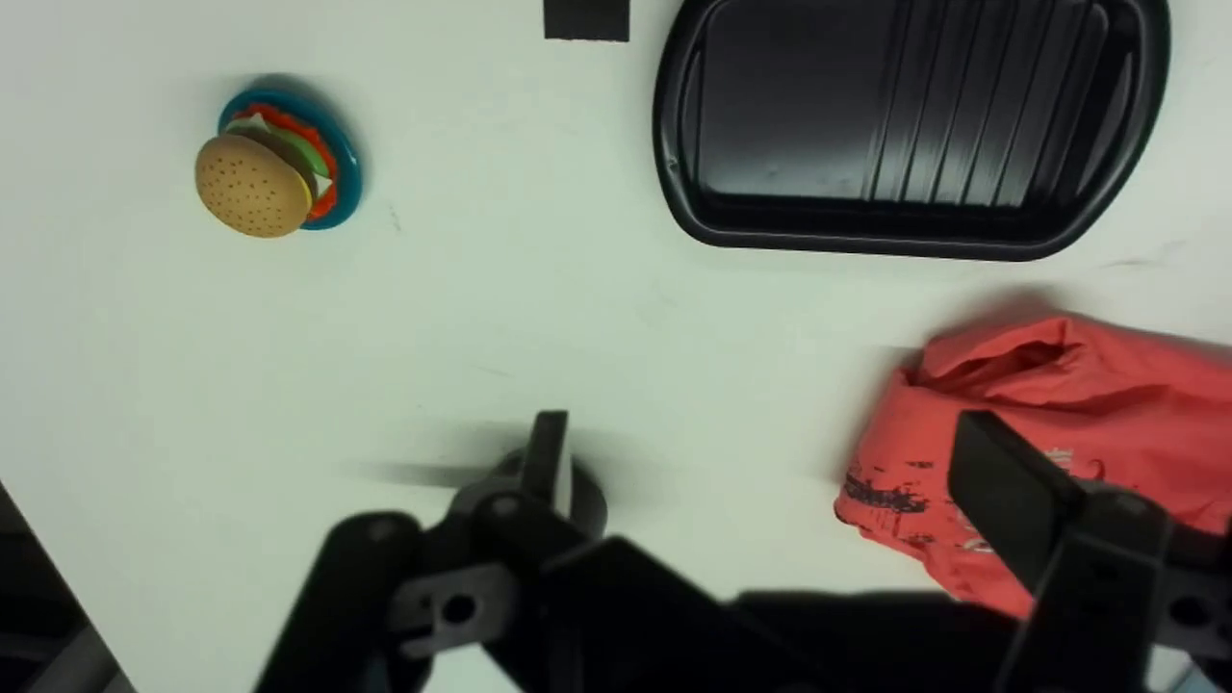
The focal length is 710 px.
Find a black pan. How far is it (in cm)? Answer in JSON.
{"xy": [906, 116], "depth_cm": 40.5}
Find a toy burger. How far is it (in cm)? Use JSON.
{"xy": [256, 183], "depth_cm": 41.7}
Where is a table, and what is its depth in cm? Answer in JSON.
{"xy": [480, 318], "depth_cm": 53.0}
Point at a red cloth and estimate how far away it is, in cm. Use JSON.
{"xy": [1130, 424], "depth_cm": 45.5}
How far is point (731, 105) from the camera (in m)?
0.41
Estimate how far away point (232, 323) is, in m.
0.57
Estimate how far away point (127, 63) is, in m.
0.46
